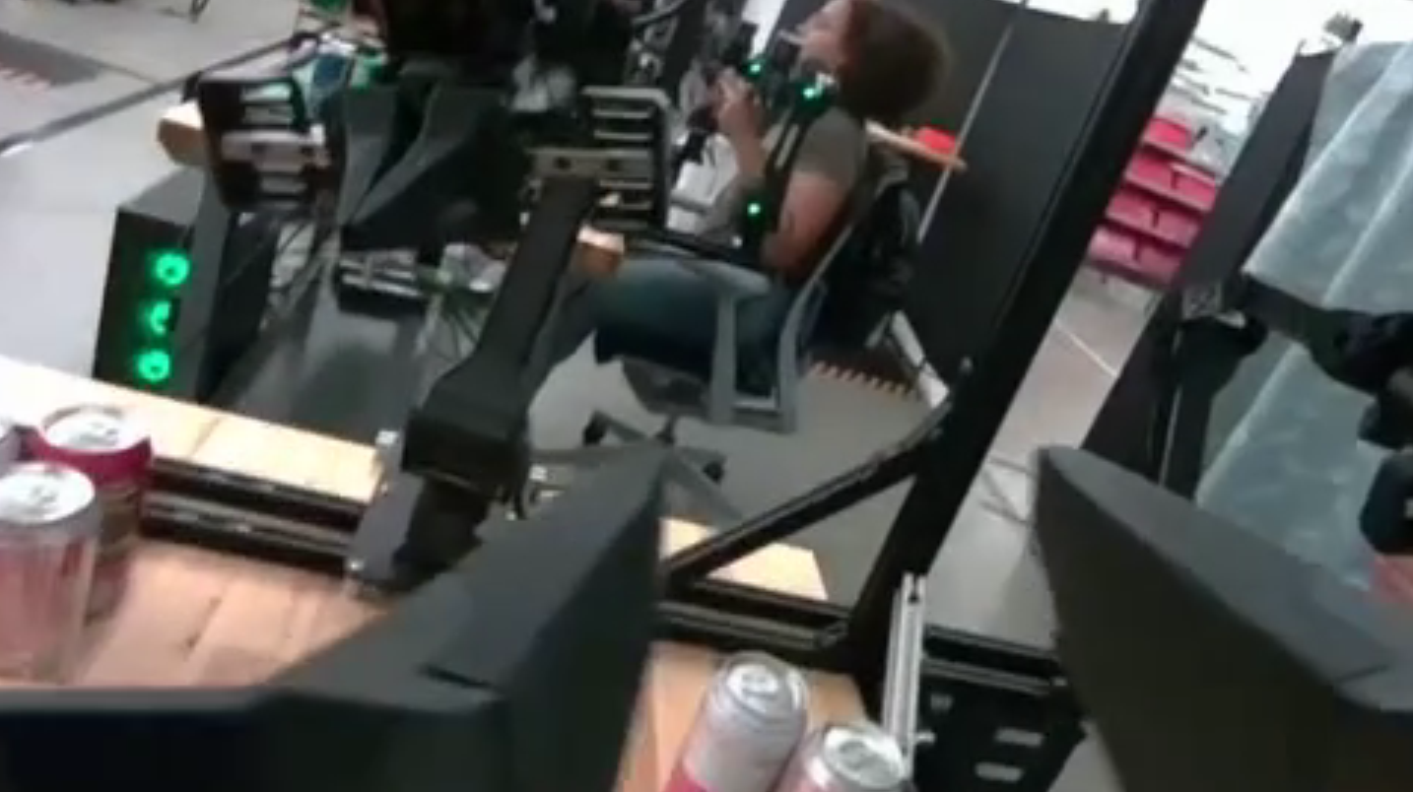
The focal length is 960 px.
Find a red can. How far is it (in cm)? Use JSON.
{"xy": [87, 438], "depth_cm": 56.5}
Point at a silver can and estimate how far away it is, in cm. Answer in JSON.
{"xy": [28, 527], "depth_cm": 50.1}
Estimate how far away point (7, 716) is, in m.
0.035
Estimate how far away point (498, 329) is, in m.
0.710
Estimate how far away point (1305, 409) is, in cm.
232.3
